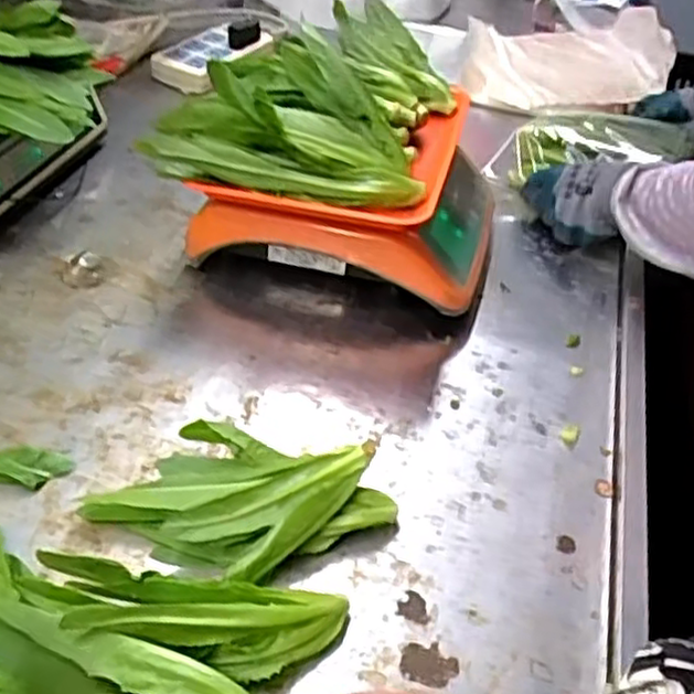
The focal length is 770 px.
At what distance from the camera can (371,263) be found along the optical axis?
71.7 cm

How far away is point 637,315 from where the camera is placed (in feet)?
2.430

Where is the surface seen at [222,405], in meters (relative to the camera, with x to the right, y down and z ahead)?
(-0.105, 0.049, 0.653)

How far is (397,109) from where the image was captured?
2.377 feet

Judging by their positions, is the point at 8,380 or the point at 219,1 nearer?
the point at 8,380

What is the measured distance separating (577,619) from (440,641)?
0.321ft

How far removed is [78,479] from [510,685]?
1.116 ft

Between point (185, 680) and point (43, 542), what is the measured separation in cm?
16.9

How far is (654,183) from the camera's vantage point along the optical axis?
0.690 meters

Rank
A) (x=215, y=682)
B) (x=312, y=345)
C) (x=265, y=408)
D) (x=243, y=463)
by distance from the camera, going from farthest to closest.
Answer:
(x=312, y=345) → (x=265, y=408) → (x=243, y=463) → (x=215, y=682)

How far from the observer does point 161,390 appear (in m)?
0.665

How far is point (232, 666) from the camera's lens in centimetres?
47.3

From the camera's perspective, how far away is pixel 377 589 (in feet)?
1.756

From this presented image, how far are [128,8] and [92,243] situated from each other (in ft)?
2.084

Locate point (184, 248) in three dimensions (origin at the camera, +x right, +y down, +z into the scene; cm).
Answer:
(-16.1, -9.7, 77.0)

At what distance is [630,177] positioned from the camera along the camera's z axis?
0.726 m

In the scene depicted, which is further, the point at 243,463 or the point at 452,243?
the point at 452,243

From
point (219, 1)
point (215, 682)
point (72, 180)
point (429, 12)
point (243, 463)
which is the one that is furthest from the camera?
point (219, 1)

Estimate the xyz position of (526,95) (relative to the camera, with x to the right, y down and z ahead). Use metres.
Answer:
(0.253, -0.353, 1.089)

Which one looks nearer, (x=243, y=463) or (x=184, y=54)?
(x=243, y=463)

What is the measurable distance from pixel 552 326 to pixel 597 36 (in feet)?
2.231

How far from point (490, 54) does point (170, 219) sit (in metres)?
0.549

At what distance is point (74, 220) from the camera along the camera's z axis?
83.8cm
